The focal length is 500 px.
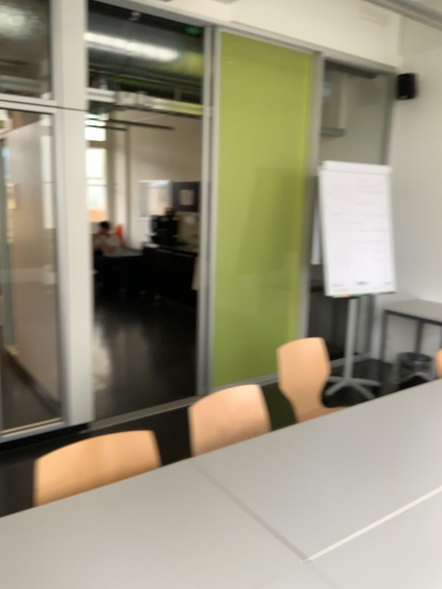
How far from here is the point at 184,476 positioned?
5.33 ft

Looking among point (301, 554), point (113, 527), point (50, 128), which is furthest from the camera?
point (50, 128)

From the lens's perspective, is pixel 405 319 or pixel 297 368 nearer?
pixel 297 368

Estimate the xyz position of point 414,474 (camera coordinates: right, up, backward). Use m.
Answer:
(0.65, -0.62, -1.66)

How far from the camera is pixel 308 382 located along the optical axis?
289 cm

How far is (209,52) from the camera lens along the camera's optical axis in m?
3.69

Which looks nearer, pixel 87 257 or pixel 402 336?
pixel 87 257

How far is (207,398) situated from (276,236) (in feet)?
8.13

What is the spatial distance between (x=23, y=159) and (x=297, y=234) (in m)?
2.48

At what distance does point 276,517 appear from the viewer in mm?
1418

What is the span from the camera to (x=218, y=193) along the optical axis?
12.7 ft

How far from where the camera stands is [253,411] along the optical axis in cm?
218

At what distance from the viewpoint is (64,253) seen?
3660mm

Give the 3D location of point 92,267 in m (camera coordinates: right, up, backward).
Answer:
(-0.87, 0.14, -3.38)

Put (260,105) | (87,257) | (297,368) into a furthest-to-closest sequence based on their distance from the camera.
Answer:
1. (260,105)
2. (87,257)
3. (297,368)

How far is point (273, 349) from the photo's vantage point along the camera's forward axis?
14.8 ft

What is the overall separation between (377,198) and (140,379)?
8.46ft

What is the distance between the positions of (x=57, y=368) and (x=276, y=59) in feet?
9.90

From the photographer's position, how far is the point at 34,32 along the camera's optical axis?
3154 mm

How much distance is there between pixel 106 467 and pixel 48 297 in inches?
112

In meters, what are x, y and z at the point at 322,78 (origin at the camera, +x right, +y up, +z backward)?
(0.98, 2.02, -4.76)

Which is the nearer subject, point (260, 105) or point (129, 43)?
point (129, 43)

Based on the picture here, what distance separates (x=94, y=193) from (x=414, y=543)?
105 inches
